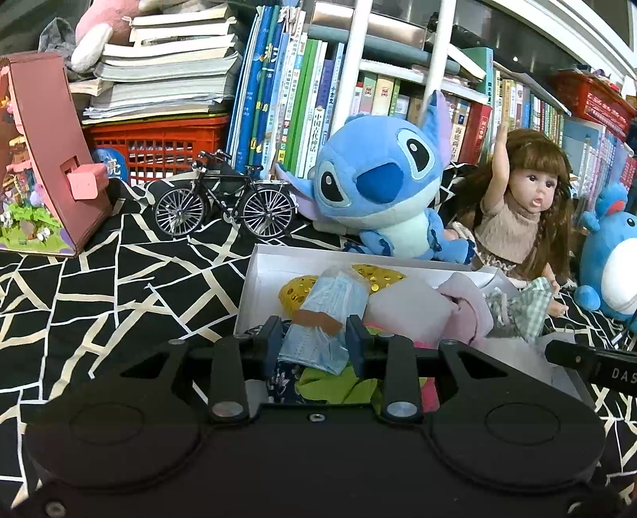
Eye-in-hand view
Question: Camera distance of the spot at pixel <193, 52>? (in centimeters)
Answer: around 27.1 cm

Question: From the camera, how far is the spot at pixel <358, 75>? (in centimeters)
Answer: around 35.4 cm

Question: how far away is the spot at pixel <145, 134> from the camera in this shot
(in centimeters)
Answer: around 31.9 cm

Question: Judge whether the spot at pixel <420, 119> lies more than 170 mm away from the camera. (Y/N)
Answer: Y

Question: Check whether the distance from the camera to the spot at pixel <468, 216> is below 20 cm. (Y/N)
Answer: N

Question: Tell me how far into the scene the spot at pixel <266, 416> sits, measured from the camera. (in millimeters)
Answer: around 58 mm

